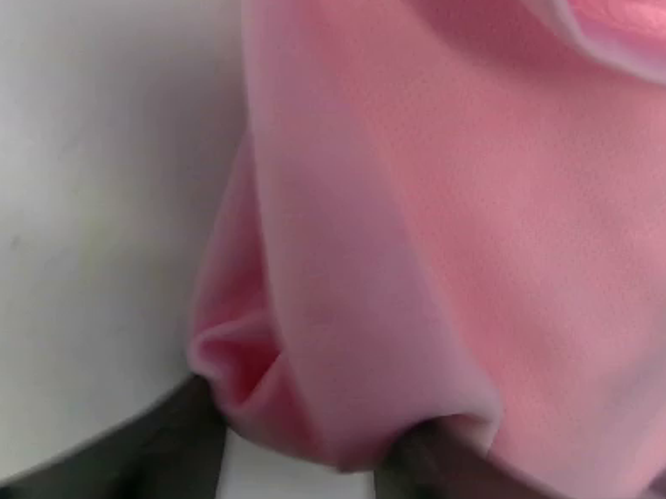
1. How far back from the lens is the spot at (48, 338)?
12.9 cm
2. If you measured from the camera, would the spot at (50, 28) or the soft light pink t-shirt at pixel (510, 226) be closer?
the spot at (50, 28)
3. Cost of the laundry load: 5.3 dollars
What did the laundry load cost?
5.3 dollars
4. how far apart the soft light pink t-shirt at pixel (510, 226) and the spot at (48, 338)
9.9 cm
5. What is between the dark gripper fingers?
A piece of soft cloth is between the gripper's dark fingers.
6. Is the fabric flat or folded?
Folded and bunched
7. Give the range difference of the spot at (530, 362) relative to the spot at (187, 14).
5.3 cm
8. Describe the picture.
A blurry close-up shows pink fabric hanging in folds near dark gripper fingers, with a pale surface behind it.
